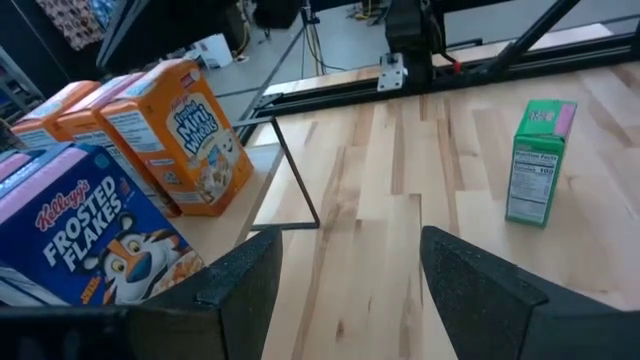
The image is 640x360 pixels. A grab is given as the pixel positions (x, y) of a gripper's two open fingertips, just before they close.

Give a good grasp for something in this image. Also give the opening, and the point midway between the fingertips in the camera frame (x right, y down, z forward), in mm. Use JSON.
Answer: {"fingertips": [[507, 138], [579, 147]], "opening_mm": 63, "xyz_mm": [225, -42, 330]}

